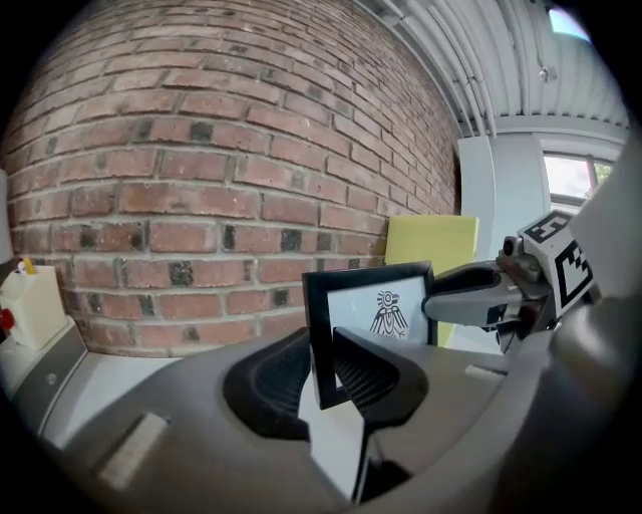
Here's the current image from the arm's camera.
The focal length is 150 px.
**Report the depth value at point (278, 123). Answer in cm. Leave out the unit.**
22.7

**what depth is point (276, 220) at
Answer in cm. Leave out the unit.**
26.5

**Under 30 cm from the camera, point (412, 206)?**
no

